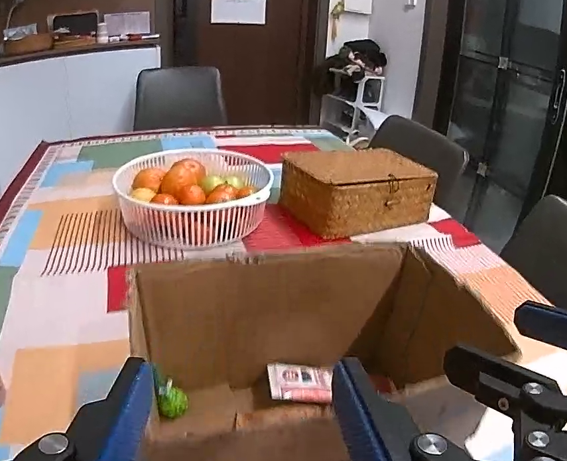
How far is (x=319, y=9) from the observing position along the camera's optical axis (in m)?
2.153

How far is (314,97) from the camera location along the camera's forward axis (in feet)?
7.939

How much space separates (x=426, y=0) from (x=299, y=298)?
6.476 feet

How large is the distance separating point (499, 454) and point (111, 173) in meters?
0.848

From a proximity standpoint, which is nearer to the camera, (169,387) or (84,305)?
(169,387)

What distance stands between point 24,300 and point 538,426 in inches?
20.61

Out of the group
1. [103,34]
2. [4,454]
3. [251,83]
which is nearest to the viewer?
[4,454]

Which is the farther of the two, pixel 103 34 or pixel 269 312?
pixel 103 34

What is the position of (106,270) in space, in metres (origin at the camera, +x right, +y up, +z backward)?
(-0.236, -0.051, -0.507)

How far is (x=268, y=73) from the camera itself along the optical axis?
2.431 meters

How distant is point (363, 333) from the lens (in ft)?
1.211

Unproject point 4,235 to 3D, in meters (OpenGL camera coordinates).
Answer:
(-0.453, 0.001, -0.553)

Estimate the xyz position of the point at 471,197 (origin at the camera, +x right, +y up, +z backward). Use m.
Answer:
(0.902, 0.166, -1.803)

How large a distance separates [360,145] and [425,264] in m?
1.927

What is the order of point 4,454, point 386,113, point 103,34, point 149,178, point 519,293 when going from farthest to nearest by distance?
1. point 386,113
2. point 103,34
3. point 149,178
4. point 519,293
5. point 4,454

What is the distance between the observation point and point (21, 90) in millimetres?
1564

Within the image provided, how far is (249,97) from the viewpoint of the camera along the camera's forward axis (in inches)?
96.96

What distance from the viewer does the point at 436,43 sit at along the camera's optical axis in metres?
1.778

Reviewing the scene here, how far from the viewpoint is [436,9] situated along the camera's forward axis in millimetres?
1696

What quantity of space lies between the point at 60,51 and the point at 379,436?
2037mm

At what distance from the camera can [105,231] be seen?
1.977 ft

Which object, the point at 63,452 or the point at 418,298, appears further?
the point at 418,298

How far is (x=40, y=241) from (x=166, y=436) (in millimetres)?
522
